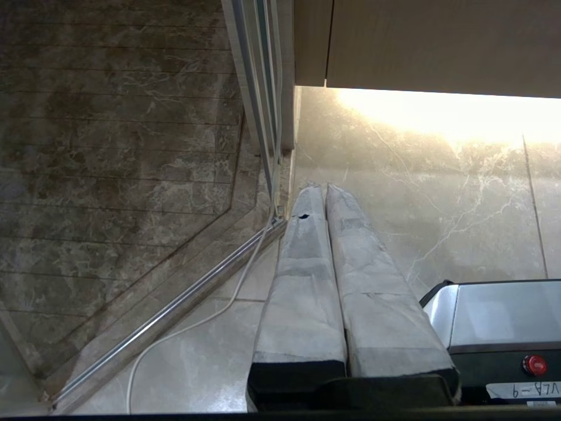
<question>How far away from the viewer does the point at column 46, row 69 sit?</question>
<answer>roughly 35.8 inches</answer>
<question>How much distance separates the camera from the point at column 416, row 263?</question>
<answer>roughly 28.8 inches</answer>
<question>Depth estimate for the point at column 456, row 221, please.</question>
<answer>roughly 29.8 inches</answer>
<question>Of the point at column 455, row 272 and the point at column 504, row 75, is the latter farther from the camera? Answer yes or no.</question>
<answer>no</answer>
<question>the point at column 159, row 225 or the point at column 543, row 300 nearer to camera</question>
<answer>the point at column 543, row 300</answer>
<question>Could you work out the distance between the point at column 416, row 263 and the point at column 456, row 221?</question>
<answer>roughly 4.8 inches</answer>
